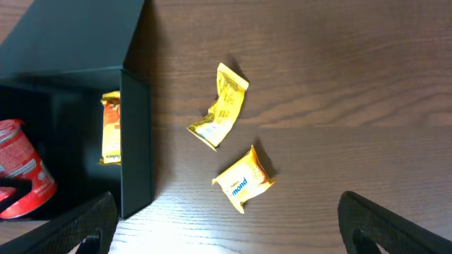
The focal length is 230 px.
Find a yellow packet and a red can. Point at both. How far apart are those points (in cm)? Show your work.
Yellow packet: at (210, 129), depth ≈ 30.5 cm
Red can: at (22, 166), depth ≈ 27.8 cm
Difference across the image ≈ 23.4 cm
Depth difference = 30.5 - 27.8 = 2.7 cm
Total distance = sqrt(difference across the image^2 + depth difference^2) = sqrt(23.4^2 + 2.7^2) = 23.6 cm
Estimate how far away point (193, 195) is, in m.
0.335
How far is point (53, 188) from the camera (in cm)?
31.1
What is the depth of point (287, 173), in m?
0.324
